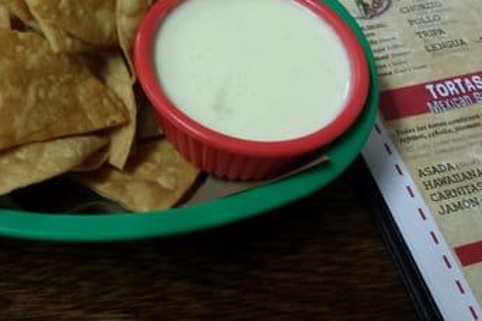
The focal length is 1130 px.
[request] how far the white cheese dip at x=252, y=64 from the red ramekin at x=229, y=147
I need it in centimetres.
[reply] 4.6
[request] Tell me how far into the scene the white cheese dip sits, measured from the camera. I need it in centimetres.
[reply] 43.7
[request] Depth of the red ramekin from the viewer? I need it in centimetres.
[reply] 40.3
